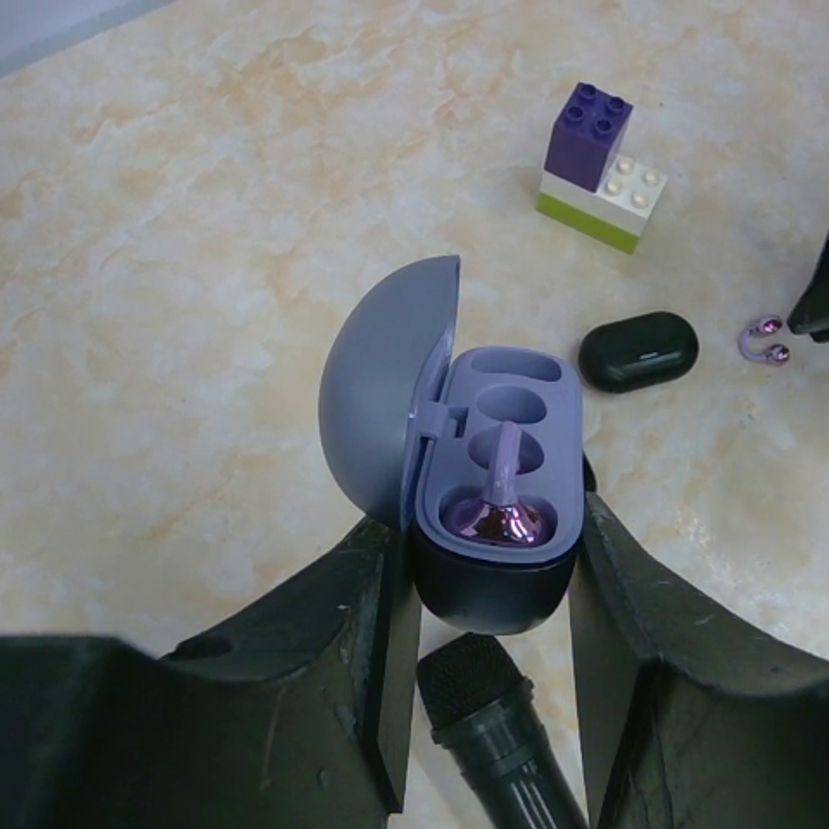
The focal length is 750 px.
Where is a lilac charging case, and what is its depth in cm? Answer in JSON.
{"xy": [417, 410], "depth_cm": 12.4}
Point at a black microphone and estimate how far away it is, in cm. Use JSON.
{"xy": [472, 683], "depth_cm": 32.0}
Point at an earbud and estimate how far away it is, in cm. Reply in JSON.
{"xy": [767, 327], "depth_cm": 43.0}
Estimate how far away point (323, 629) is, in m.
0.079
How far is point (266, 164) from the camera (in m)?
0.451
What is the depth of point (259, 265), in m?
0.428
